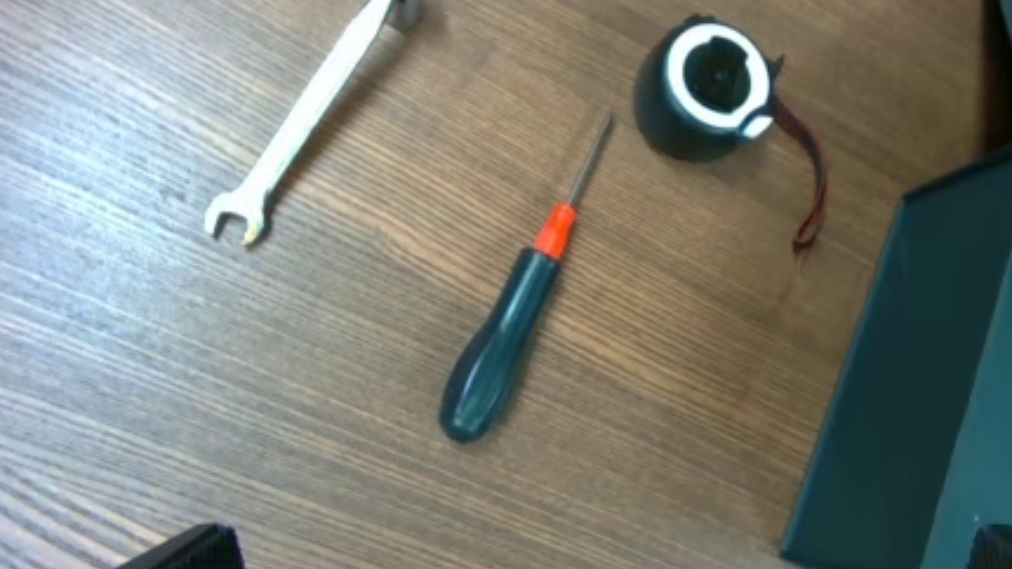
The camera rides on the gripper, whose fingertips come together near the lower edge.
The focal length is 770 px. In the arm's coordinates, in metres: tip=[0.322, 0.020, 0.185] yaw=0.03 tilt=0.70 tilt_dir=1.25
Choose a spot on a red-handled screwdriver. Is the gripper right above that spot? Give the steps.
Red-handled screwdriver: at (485, 372)
Where the gripper would land: (453, 481)
Offset right in the image ≈ 0.008 m
Offset up in the image ≈ 0.040 m
Image right, in the arm's axes = (cos(yaw), sin(yaw)) = (cos(0.03), sin(0.03)) = (1.000, 0.030)
Image up, in the arm's axes = (-sin(yaw), cos(yaw)) = (-0.030, 1.000)
Move = offset right × image right + offset up × image up = 0.008 × (1.000, 0.030) + 0.040 × (-0.030, 1.000) = (0.007, 0.040) m
Goal = tip + move = (0.322, 0.020) + (0.007, 0.040) = (0.329, 0.060) m
Length of the move = √(0.007² + 0.040²) = 0.041 m
Lined up (within 0.02 m)? 0.041 ≥ 0.02, so no
